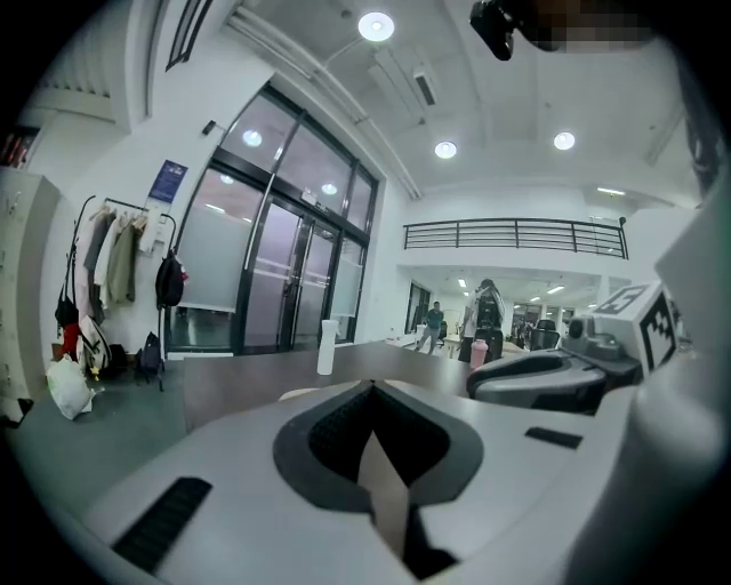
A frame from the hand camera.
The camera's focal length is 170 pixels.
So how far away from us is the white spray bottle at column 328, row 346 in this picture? Approx. 0.59 metres
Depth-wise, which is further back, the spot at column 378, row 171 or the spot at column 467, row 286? The spot at column 467, row 286
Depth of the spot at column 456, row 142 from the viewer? Approx. 2.96 metres
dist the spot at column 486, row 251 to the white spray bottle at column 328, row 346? Approx. 4.16 metres
